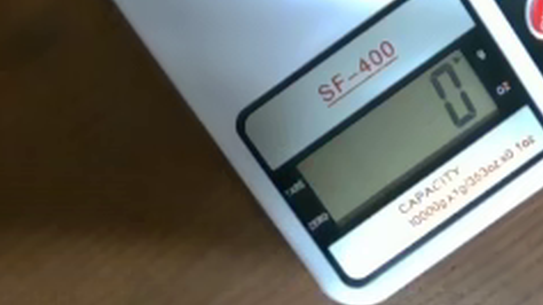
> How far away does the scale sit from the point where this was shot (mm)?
190 mm
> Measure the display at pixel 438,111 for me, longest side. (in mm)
52 mm
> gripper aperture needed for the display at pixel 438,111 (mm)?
19 mm
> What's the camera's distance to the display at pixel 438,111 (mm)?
193 mm
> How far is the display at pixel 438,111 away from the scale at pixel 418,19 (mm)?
24 mm
